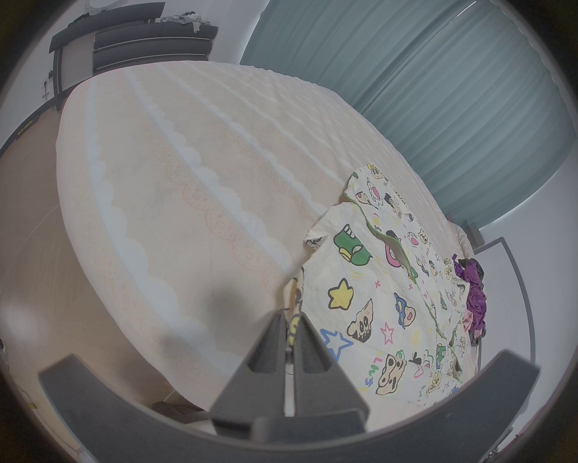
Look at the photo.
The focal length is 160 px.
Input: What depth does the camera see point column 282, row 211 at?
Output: about 0.139 m
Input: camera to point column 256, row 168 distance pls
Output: about 0.149 m
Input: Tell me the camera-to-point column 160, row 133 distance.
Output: about 0.112 m
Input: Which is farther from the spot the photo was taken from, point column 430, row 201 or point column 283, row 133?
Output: point column 430, row 201
